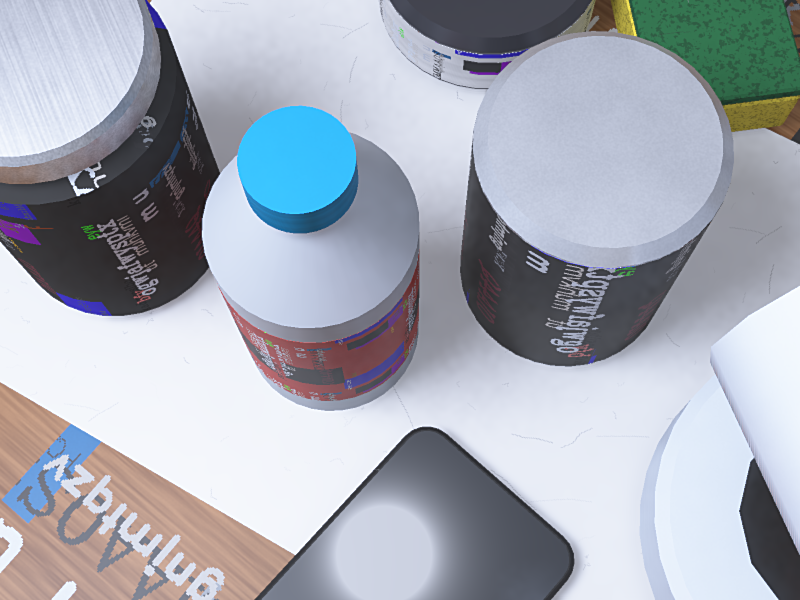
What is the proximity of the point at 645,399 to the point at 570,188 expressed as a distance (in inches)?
4.77

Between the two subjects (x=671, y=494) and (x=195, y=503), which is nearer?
(x=671, y=494)

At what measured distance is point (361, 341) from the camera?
35.4cm

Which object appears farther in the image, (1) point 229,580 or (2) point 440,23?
(2) point 440,23

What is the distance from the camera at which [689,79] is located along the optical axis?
34.2 centimetres

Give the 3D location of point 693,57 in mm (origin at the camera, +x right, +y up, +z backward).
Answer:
(106, 88, -433)

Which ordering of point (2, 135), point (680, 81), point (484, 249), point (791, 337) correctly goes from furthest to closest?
point (484, 249) → point (680, 81) → point (2, 135) → point (791, 337)

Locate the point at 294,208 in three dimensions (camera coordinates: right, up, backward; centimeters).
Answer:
(-2.6, 2.3, -29.6)

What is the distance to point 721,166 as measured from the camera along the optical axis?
1.092ft

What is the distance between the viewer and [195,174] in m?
0.384

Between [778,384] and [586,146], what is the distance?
3.54 inches

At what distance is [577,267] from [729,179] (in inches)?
1.97

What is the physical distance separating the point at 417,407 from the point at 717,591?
0.119 metres

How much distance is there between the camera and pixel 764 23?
438 mm

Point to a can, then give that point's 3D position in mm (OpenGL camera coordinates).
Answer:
[588, 193], at (52, 29, -331)

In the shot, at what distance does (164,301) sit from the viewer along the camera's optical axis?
0.429m

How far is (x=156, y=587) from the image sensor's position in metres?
0.406

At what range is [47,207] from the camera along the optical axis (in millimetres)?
337
